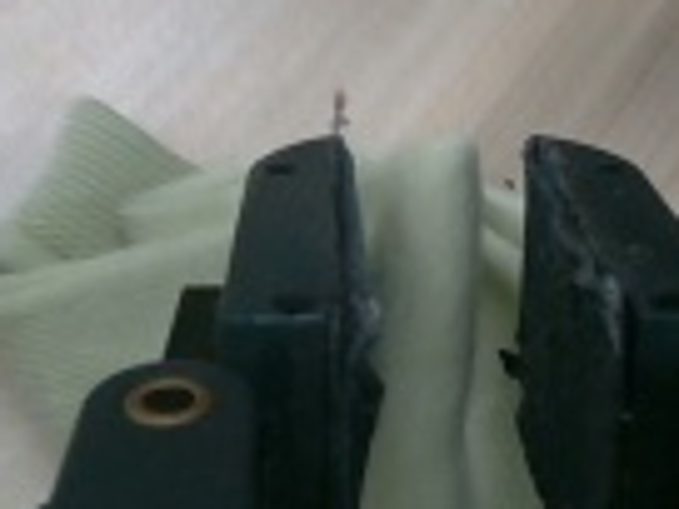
Is the separation between the spot at 516,137 and the camera under 30 centimeters? Yes or no?

Yes

If I'm looking through this camera, how far away is the spot at 237,117?

16 centimeters

Under 9.8 centimeters from the camera, the cloth seen at 117,237? Yes or no?

No

the spot at 576,52 further from lens than the spot at 87,112
Yes or no?

Yes

Where along the depth axis is the spot at 42,207, counting from the camera?

15 centimeters

What is the distance between the camera and the spot at 192,192?

15 centimeters

